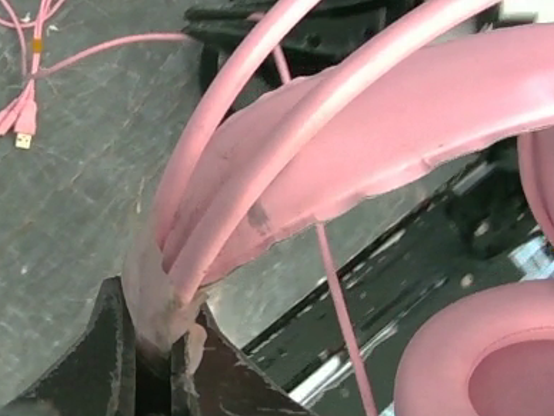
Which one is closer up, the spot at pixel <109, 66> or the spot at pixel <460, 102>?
spot at pixel <460, 102>
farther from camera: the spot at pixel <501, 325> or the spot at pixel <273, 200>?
spot at pixel <501, 325>
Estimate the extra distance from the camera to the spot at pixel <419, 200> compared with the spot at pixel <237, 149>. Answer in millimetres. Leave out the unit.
542
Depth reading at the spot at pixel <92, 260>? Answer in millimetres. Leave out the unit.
503
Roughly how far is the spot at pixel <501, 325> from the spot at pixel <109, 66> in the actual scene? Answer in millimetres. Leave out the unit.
426
